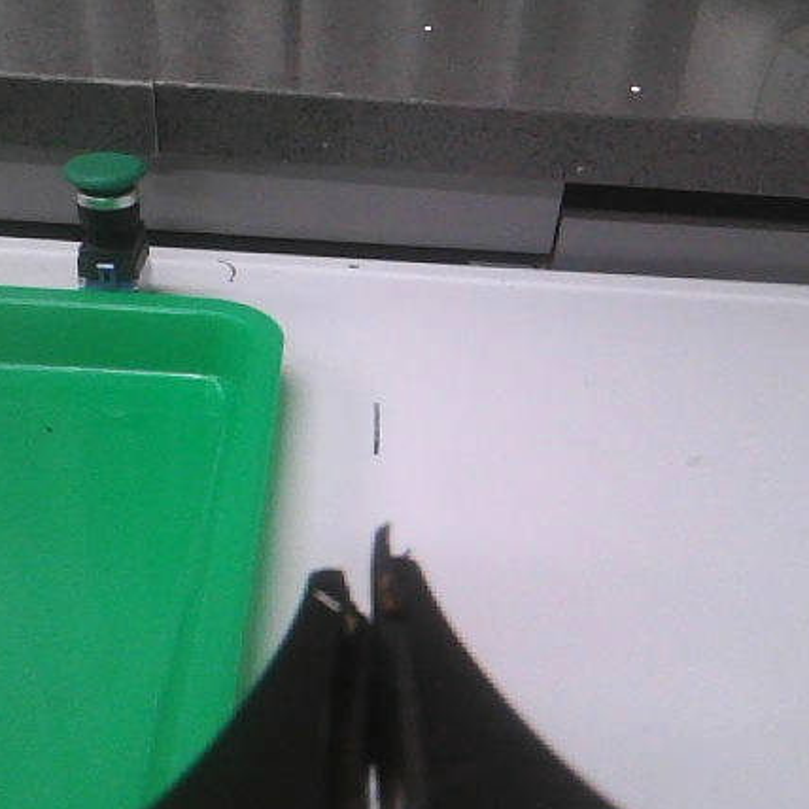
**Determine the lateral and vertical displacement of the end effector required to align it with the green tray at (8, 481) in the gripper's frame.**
13.5 cm left, then 9.0 cm down.

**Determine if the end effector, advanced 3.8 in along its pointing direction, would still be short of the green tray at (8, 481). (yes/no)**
Yes.

